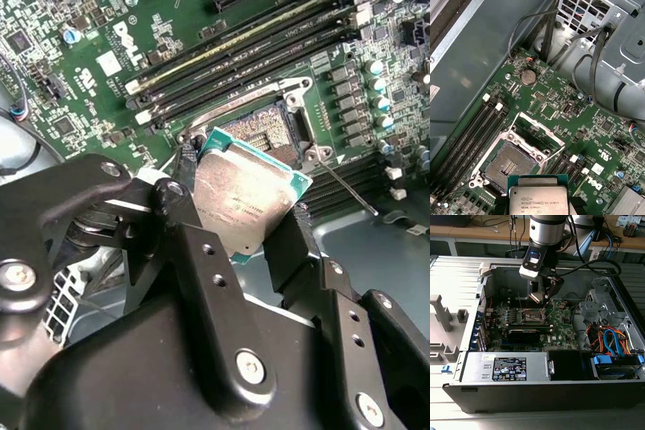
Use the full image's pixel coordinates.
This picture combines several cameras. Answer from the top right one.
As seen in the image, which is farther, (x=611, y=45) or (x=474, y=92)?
(x=474, y=92)

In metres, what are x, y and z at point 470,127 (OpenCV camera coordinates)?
(-0.090, 0.026, 0.269)

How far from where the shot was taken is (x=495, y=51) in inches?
9.32

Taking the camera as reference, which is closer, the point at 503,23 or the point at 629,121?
the point at 503,23

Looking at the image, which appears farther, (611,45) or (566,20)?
(566,20)

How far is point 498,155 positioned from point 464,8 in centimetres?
18.6

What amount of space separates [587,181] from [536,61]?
17.5 cm

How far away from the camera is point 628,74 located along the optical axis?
0.659 ft

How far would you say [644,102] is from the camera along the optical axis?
296mm

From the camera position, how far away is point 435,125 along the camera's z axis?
0.703 feet

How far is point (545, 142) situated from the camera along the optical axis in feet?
0.898

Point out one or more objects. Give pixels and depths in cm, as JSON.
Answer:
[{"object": "cpu cover", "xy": [538, 130], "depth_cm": 27.5}]

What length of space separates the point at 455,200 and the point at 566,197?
0.188 m

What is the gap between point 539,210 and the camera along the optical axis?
0.138 m

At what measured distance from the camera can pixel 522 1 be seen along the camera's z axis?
218 millimetres

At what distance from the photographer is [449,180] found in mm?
265

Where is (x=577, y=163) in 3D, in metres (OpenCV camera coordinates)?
(0.050, 0.070, 0.256)

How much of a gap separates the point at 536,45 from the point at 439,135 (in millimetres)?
181
